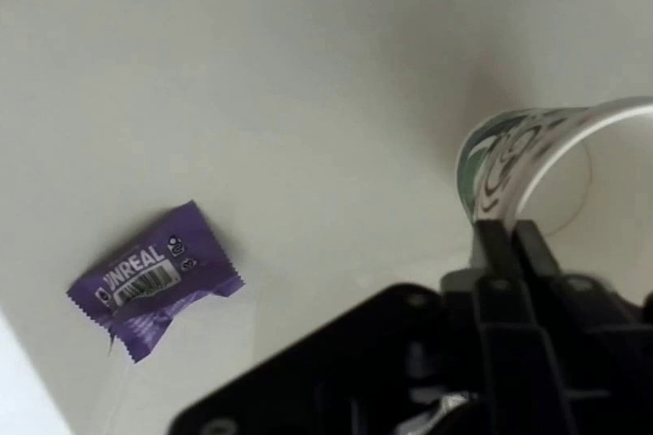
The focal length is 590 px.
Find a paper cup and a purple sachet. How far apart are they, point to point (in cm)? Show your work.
Paper cup: pixel (646, 181), depth: about 22.2 cm
Purple sachet: pixel (172, 269), depth: about 27.8 cm
Difference across the image: about 20.2 cm
Depth difference = 27.8 - 22.2 = 5.6 cm
Distance = sqrt(difference across the image^2 + depth difference^2) = sqrt(20.2^2 + 5.6^2) = 21.0 cm
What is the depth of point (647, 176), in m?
0.221
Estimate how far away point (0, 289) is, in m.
0.277
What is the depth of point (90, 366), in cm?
30.0
